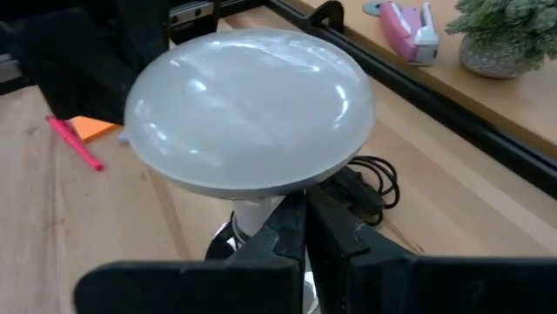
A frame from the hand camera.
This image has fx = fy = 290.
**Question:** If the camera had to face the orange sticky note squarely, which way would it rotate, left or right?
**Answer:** left

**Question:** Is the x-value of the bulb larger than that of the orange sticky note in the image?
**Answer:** yes

